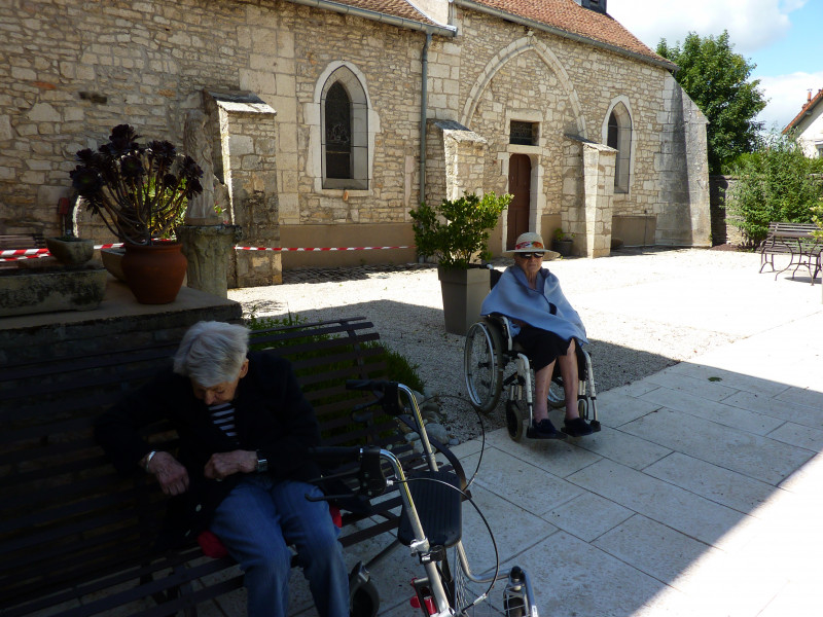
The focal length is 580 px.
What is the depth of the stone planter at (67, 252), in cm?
348.4
